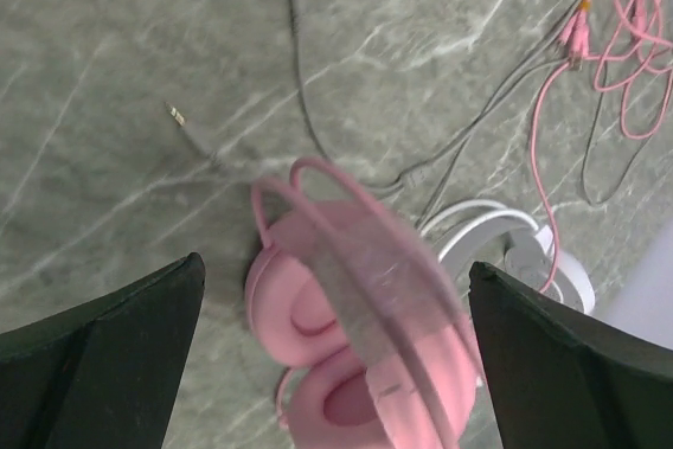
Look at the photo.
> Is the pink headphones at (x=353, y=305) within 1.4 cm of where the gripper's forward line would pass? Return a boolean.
false
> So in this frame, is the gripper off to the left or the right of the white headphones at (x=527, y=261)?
left
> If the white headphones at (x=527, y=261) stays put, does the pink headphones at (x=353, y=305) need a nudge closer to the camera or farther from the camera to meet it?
farther
